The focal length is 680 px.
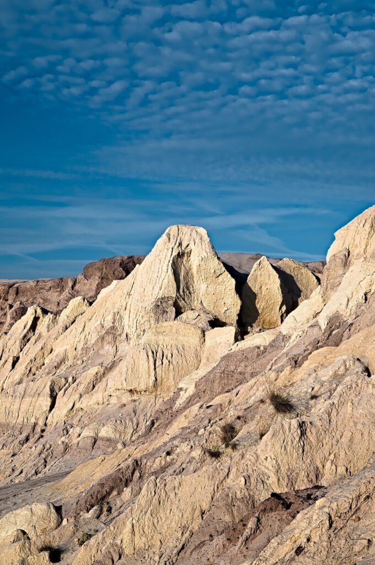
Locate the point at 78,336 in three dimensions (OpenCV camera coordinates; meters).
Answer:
(-5.55, 2.77, 34.59)

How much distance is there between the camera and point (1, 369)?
1533 inches

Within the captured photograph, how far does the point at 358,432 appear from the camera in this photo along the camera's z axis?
1425 cm

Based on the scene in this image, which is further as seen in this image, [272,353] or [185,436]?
[272,353]

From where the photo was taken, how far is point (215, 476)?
1538cm

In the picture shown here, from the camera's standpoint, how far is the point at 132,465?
19.4m

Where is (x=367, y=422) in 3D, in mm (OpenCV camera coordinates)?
(3825, 2970, 14430)

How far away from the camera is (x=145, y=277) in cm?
3241

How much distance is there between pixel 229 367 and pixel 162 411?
9.89 feet

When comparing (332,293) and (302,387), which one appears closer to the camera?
(302,387)

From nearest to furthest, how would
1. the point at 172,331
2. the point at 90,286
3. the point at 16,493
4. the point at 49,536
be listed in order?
1. the point at 49,536
2. the point at 16,493
3. the point at 172,331
4. the point at 90,286

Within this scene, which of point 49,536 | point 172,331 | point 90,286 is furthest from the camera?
point 90,286

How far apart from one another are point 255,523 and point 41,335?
2895cm

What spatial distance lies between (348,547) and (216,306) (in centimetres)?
2100

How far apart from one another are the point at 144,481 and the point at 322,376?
212 inches

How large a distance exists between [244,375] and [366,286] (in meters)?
5.22

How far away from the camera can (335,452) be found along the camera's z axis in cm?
1416

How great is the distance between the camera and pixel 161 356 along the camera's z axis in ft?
91.3

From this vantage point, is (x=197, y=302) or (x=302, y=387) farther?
(x=197, y=302)

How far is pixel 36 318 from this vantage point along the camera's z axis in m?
41.9

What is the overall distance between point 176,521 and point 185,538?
21.5 inches

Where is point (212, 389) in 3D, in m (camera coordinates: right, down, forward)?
(0.89, 3.78, 24.03)

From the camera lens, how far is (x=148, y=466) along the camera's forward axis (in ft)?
62.8
